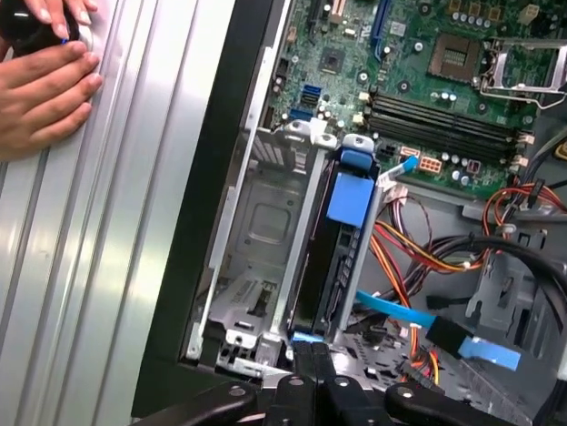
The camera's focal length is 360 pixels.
Seen from the camera, of the motherboard at (432, 49) and the surface at (475, 419) the further one is the motherboard at (432, 49).
The direct distance between the drive cage at (258, 223) and the surface at (158, 207) works out to 103 millimetres.
The surface at (131, 96) and the motherboard at (432, 49) sit about 298 millimetres from each other.
Of the two, the surface at (131, 96) and the surface at (561, 256), the farther is the surface at (131, 96).
The drive cage at (258, 223) sits 358 millimetres from the camera.
The vector from the surface at (272, 62) to the surface at (94, 343) has a length of 334 millimetres.
